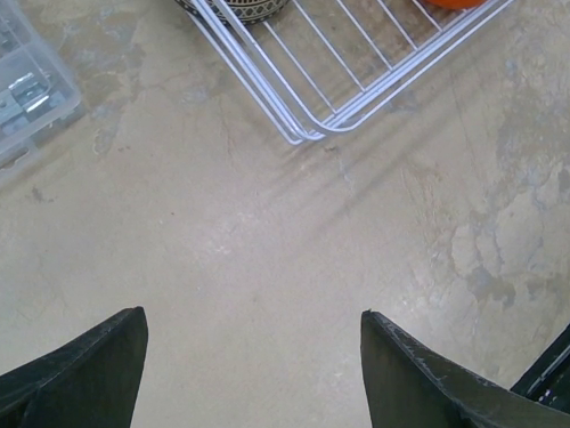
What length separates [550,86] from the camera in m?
0.461

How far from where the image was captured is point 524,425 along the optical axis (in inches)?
2.58

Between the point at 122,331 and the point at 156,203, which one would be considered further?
the point at 156,203

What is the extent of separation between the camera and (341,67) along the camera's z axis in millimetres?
417

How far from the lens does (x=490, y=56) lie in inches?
17.77

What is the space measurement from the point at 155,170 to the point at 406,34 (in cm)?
24.2

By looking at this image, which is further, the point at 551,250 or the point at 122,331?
the point at 551,250

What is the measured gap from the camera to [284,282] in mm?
388

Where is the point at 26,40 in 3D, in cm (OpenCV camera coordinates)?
(-17.6, -11.8, 33.6)

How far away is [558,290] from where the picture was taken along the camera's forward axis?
0.436 meters

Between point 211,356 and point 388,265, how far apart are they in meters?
0.160

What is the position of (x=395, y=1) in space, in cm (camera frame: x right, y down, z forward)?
(9.5, -18.3, 43.5)

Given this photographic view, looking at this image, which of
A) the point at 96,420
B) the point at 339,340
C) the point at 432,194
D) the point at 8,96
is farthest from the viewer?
the point at 432,194

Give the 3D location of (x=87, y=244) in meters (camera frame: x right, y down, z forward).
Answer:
(-0.147, 0.023, 0.361)

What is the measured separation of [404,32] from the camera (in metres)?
0.429

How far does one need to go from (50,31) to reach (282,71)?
0.180 metres

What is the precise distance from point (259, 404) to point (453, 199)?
0.235 meters

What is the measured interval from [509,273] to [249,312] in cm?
23.0

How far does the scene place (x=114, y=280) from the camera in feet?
1.187

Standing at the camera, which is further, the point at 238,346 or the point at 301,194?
the point at 301,194

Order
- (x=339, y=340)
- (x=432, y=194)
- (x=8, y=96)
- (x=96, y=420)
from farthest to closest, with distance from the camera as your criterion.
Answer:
(x=432, y=194), (x=339, y=340), (x=8, y=96), (x=96, y=420)

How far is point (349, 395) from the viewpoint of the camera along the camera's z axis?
0.387m

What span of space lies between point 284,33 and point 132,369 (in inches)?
13.48
